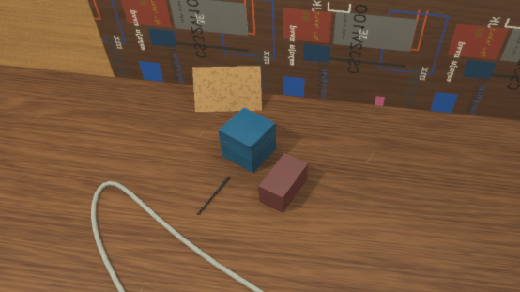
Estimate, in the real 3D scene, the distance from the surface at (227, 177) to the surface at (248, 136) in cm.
5 cm
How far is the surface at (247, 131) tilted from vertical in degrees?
90°
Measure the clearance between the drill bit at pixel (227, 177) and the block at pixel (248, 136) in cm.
2 cm
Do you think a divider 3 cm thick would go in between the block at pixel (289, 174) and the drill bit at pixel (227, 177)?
yep
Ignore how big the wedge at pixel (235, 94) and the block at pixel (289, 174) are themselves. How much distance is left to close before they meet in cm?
10 cm
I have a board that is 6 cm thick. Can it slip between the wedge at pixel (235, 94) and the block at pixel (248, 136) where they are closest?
nope
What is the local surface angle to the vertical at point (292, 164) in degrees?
90°
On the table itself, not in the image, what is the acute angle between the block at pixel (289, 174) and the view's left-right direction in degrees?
57°
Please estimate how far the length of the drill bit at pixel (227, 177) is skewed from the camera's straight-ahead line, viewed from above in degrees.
35°
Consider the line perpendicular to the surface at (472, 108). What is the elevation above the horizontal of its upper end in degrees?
0°
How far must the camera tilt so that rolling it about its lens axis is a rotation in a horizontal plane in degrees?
43°
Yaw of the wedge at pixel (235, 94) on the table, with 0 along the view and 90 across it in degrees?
87°
